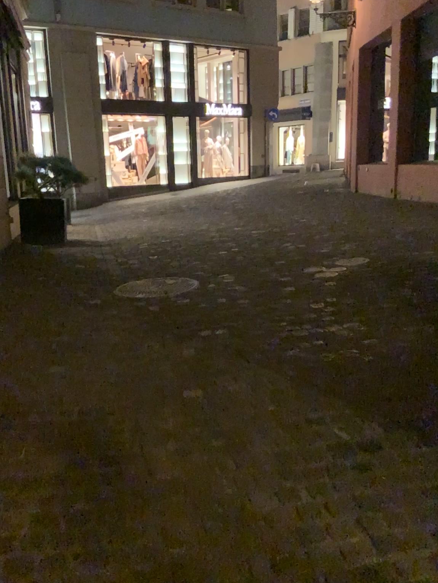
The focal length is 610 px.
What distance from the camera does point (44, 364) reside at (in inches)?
127

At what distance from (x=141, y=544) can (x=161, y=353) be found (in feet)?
5.14

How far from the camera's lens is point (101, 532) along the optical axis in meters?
1.94

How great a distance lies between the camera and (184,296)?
14.8ft

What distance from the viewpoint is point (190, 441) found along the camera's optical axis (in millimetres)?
2479

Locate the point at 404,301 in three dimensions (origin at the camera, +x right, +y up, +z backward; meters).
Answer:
(1.20, -0.07, -3.96)

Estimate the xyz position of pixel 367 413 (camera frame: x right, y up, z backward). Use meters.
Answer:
(0.64, -0.53, -2.64)

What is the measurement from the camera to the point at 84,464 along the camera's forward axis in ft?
7.57

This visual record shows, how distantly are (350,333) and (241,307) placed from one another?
0.88 meters

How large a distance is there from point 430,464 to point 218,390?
102cm

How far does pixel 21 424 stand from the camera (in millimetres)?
2583

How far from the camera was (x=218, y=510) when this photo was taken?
6.78ft

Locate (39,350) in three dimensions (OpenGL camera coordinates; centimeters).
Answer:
(-103, -34, -344)

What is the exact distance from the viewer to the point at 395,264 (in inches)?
192

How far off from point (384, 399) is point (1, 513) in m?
1.67

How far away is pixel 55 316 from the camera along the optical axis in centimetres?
409

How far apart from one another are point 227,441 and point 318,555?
0.71 m
